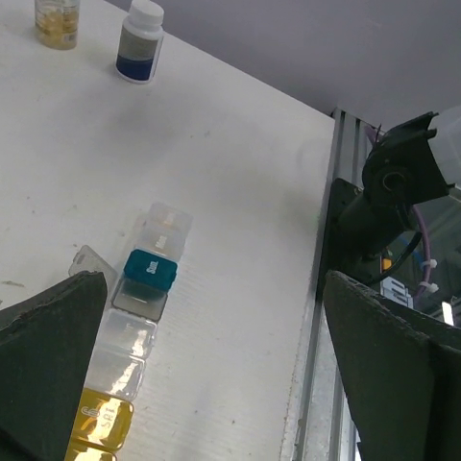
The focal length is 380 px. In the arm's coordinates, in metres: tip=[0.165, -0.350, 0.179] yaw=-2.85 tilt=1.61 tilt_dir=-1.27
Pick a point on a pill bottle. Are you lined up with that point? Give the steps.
Pill bottle: at (141, 28)
Spot straight below the gripper: (138, 402)
Error right in the picture: about -0.067 m
Error up in the picture: about 0.386 m
Picture right, in the arm's axes = (cos(yaw), sin(yaw)) = (cos(-2.85), sin(-2.85)) = (-0.958, -0.287)
Picture up, in the arm's axes = (-sin(yaw), cos(yaw)) = (0.287, -0.958)
Move = error right * picture right + error up * picture up = -0.067 * (-0.958, -0.287) + 0.386 * (0.287, -0.958) = (0.175, -0.351) m
Target = tip + move = (0.165, -0.350) + (0.175, -0.351) = (0.340, -0.701) m
Length of the move = sqrt(0.175^2 + (-0.351)^2) = 0.392 m
Lined up (within 0.02 m)? 0.392 >= 0.02, so no
